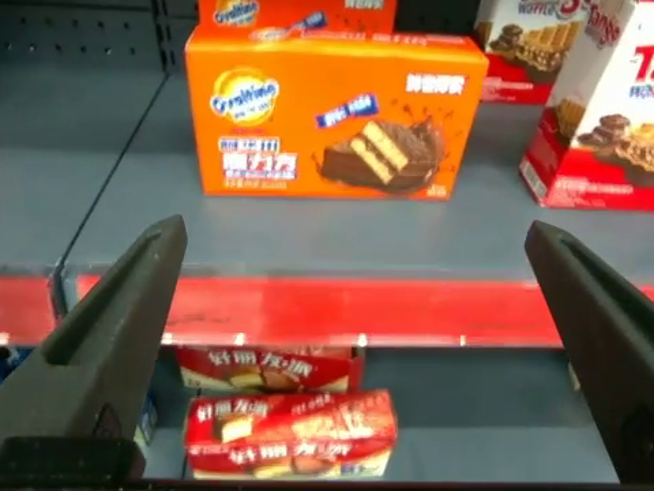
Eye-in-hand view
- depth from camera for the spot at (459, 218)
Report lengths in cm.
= 32.9
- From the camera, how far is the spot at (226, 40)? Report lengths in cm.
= 26.1
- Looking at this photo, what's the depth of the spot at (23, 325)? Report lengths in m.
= 0.277
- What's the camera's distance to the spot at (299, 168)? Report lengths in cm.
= 31.7
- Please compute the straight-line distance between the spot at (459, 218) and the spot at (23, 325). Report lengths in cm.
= 29.7
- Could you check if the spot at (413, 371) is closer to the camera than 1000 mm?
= Yep
